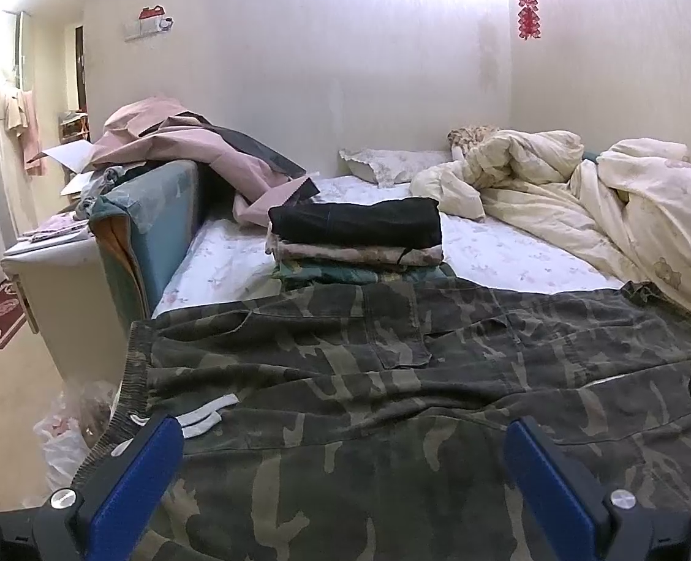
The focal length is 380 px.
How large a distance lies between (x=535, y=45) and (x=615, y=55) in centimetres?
51.7

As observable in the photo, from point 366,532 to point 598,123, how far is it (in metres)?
1.639

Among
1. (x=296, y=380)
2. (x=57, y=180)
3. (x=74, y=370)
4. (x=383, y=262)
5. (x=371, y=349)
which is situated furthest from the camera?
(x=57, y=180)

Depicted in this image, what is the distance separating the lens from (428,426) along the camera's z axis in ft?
1.094

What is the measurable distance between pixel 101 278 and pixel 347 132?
52.07 inches

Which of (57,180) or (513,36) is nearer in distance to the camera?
(513,36)

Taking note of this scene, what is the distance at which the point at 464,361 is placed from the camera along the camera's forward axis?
475mm

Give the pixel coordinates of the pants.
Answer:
[402,438]

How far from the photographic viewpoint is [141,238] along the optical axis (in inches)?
19.54

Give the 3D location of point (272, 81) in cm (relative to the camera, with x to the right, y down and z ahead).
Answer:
(-32.0, -89.8, 149.9)

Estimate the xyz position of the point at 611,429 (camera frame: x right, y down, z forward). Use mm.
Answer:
(310, 165, 332)

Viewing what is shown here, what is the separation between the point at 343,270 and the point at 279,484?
0.349 meters

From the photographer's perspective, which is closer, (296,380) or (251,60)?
(296,380)

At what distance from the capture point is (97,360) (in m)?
0.769

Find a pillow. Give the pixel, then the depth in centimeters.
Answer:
(389, 163), 152.9 centimeters

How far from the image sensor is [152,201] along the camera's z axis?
0.545 m

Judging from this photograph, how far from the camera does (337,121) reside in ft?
5.397

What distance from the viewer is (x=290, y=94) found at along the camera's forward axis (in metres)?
1.546

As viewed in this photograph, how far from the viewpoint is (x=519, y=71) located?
5.246 feet

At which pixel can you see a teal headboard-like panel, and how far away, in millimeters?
(151,236), 533 millimeters
